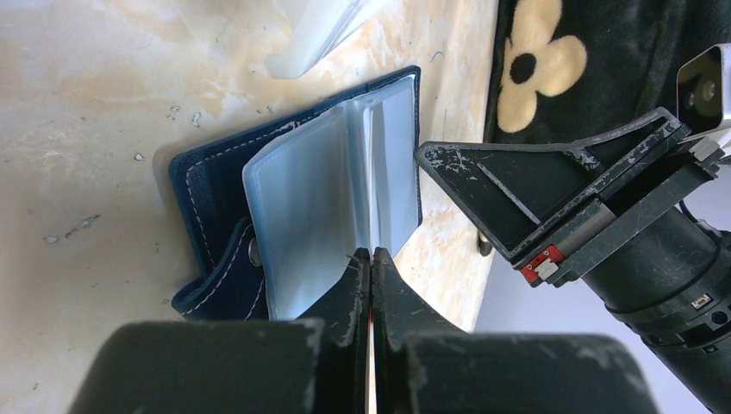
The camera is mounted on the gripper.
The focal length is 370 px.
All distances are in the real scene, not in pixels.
* **Euclidean distance the point at x=290, y=310 to the point at x=121, y=155:** 3 inches
* **the point at x=396, y=66 camera distance:** 8 inches
* **depth at the point at x=164, y=298:** 4 inches
